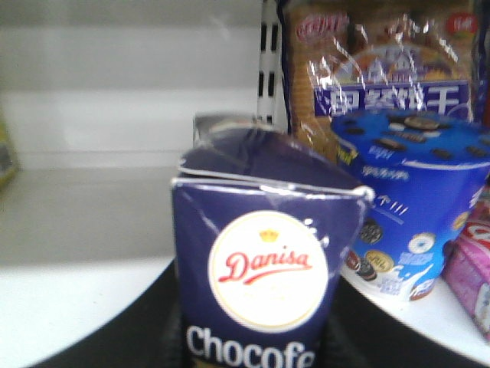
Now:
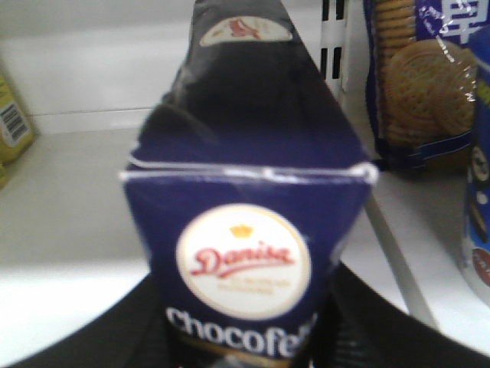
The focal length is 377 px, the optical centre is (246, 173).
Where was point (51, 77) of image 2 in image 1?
[39, 123]
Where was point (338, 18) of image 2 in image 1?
[269, 95]
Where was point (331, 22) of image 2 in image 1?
[265, 98]
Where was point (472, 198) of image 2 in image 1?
hidden
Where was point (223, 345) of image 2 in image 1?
moved
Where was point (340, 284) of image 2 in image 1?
on the gripper
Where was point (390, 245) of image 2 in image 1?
hidden
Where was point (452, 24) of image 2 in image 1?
[337, 108]
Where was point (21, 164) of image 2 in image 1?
[6, 192]
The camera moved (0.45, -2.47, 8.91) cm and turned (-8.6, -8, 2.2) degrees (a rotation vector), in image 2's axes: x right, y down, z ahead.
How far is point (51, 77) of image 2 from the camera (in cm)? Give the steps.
In image 1: (39, 123)
Lens distortion: small
Without the rotation = (39, 123) rotated by (8.6, 8, -2.2) degrees = (96, 76)
Shift in x = 96 - 51 = 45 px
Pixels from centre = 96 - 246 = -150 px
Depth = (focal length * move right - pixels from centre * move ahead) / shift = (377 * 0.45 - (-150) * 8.91) / 45 = (169.65 - (-1336.5)) / 45 = 1506.15 / 45 = 33.5 cm
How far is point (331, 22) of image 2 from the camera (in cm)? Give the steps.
In image 1: (265, 98)
Lens distortion: small
Without the rotation = (265, 98) rotated by (8.6, 8, -2.2) degrees = (316, 33)
Shift in x = 316 - 331 = -15 px
Pixels from centre = 316 - 246 = 70 px
Depth = (focal length * move right - pixels from centre * move ahead) / shift = (377 * 0.45 - 70 * 8.91) / (-15) = (169.65 - 623.7) / (-15) = -454.05 / (-15) = 30.3 cm
